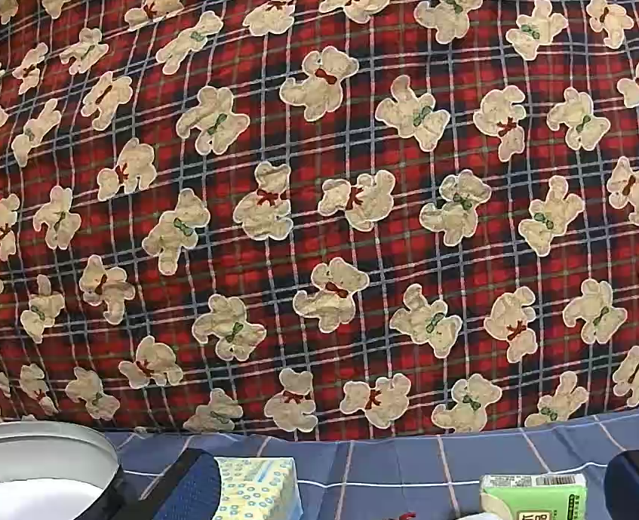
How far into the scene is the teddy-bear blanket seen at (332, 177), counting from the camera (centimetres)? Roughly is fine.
45
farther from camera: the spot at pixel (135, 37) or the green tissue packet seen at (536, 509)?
spot at pixel (135, 37)
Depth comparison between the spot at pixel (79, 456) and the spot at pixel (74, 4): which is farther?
spot at pixel (74, 4)
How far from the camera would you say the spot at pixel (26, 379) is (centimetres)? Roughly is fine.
50
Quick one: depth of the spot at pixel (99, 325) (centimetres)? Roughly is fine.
47
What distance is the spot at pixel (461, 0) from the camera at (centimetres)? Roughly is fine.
42
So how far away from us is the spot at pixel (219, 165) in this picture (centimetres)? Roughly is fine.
45
